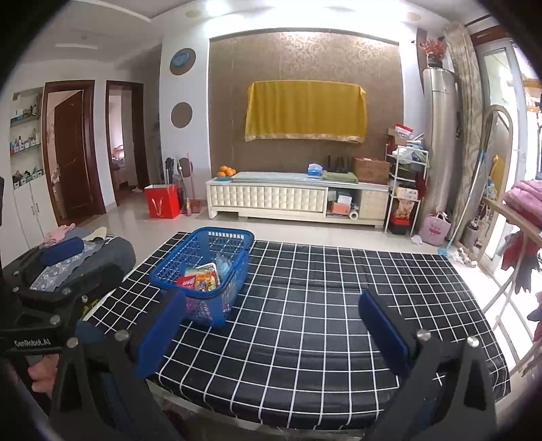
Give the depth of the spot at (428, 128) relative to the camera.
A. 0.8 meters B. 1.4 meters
B
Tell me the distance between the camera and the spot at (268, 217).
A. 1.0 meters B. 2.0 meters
B
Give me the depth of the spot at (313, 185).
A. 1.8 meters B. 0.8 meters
A
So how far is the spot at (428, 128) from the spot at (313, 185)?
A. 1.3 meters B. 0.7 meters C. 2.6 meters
A
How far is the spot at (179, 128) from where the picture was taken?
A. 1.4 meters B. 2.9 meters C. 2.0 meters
C
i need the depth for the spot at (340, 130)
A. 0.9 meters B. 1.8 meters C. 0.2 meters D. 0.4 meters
B
